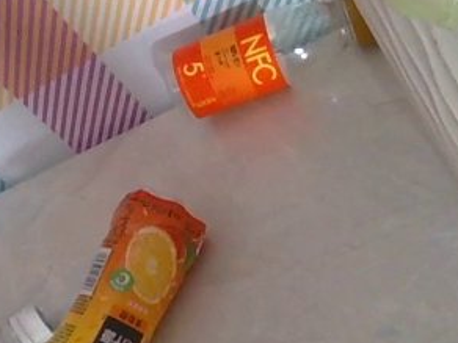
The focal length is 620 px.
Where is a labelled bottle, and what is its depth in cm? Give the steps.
Position in the image: (245, 63)
Opposite edges: (253, 17), (274, 91)
Size in the image = √((274 - 253)² + (91 - 17)²) = 77 px
Real size ≈ 5.6 cm
Depth = focal length × real size / size in the image = 620 × 5.6 / 77 = 45.1 cm
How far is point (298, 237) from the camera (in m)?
0.404
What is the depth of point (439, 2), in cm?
18.6
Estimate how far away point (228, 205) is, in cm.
45.2
